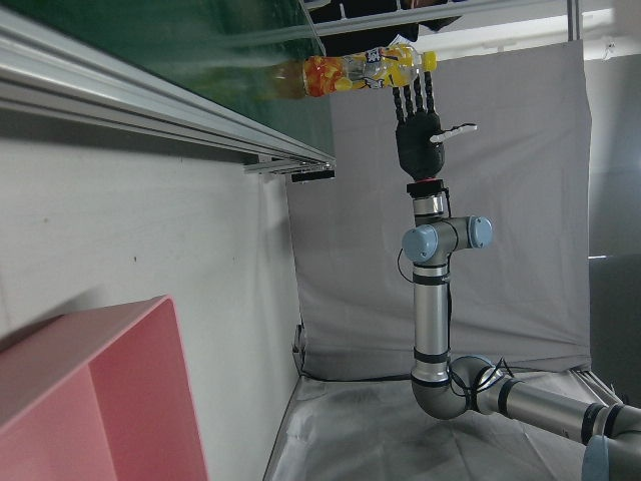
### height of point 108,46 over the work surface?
about 0.0 cm

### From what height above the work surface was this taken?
about 11.2 cm

